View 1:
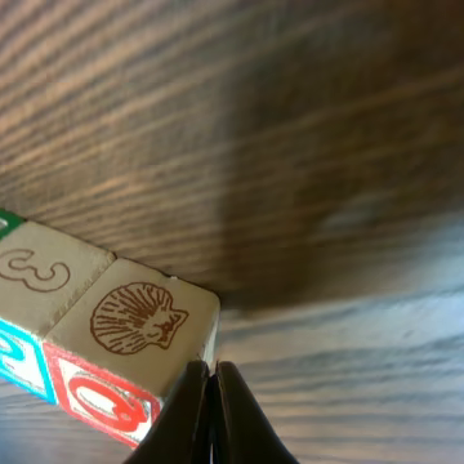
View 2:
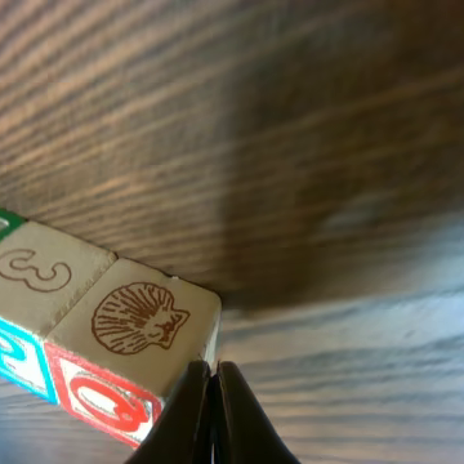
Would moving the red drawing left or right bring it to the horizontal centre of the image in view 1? right
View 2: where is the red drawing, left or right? left
